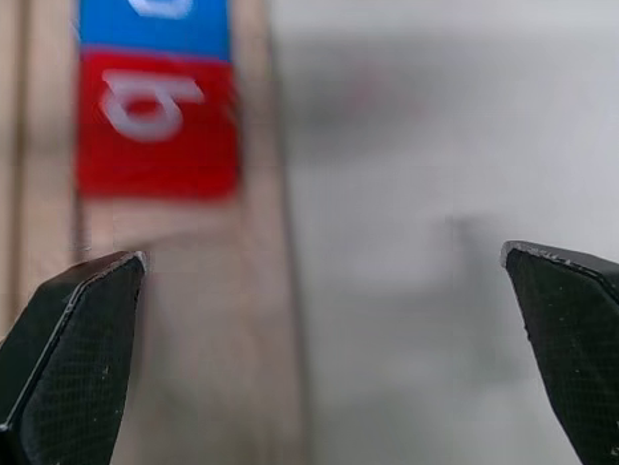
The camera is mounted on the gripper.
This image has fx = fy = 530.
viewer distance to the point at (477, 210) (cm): 13.8
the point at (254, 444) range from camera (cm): 10.5
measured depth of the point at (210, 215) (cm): 11.3
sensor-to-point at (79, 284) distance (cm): 7.3
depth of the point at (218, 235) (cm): 11.3
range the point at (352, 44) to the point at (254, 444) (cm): 10.2
